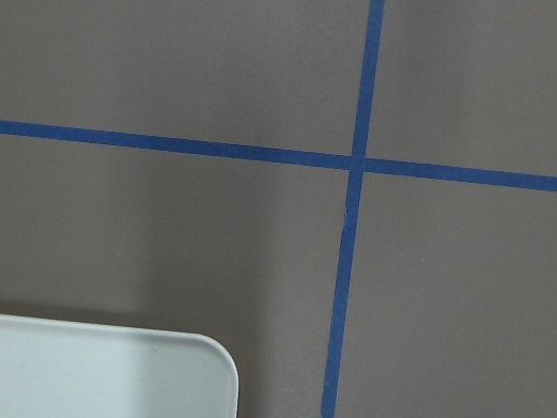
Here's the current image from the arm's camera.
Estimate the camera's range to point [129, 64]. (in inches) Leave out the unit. 14.2
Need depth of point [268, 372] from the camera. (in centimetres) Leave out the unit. 35.9
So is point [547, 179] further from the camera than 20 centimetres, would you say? yes
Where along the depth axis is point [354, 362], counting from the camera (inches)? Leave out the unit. 14.0
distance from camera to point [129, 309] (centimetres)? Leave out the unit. 36.4
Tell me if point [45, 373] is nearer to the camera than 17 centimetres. no
